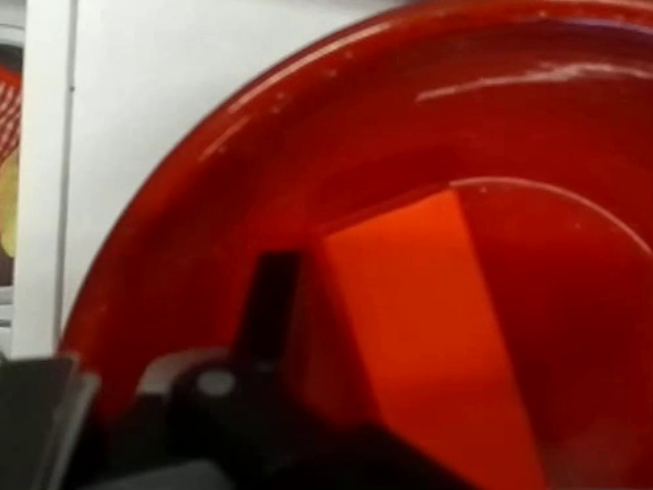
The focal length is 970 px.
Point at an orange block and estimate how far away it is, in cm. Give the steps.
Location: (402, 282)
Edges: (363, 386), (504, 342)
Apparent size = √((504 - 363)² + (386 - 342)²) = 148 px
True size ≈ 2.8 cm
Depth = focal length · true size / apparent size = 970 · 2.8 / 148 = 18.4 cm
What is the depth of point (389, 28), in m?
0.15
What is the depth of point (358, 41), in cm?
14.7
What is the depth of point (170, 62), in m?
0.20
